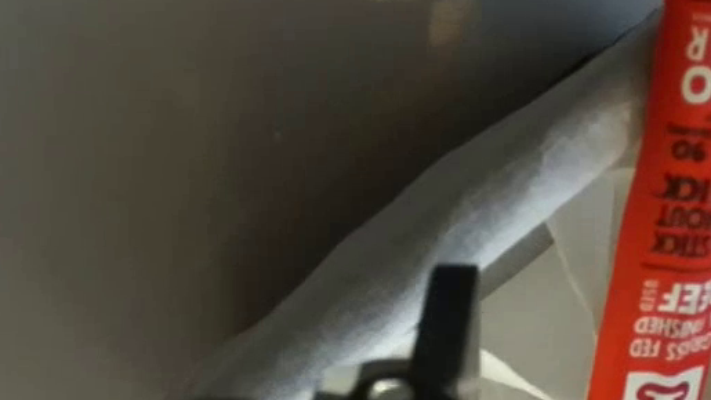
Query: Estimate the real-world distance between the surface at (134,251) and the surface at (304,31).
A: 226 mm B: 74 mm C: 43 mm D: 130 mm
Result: B
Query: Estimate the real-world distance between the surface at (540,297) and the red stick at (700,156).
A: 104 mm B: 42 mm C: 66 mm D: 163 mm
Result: A
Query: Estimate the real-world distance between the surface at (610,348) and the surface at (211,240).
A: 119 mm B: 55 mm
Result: A
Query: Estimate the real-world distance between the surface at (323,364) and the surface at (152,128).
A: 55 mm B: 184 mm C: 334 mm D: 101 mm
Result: D
